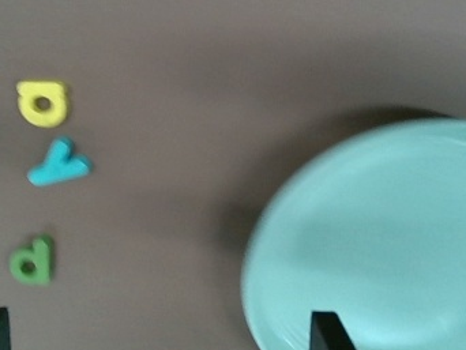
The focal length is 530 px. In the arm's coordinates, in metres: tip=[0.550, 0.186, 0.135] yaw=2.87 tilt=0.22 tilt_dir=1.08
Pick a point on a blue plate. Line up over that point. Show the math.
Blue plate: pixel (455, 243)
Where the gripper would land: (189, 156)
Gap right in the picture ≈ 0.156 m
Gap up in the picture ≈ -0.053 m
Picture right, in the arm's axes = (cos(yaw), sin(yaw)) = (cos(2.87), sin(2.87)) = (-0.963, 0.268)
Picture up, in the arm's axes = (-sin(yaw), cos(yaw)) = (-0.268, -0.963)
Move = gap right × picture right + gap up × picture up = 0.156 × (-0.963, 0.268) + (-0.053) × (-0.268, -0.963) = (-0.136, 0.093) m
New position = tip + move = (0.550, 0.186) + (-0.136, 0.093) = (0.414, 0.279) m
Length of the move = √((-0.136)² + 0.093²) = 0.165 m
Lined up to begin with (within 0.02 m)? 0.165 ≥ 0.02, so no
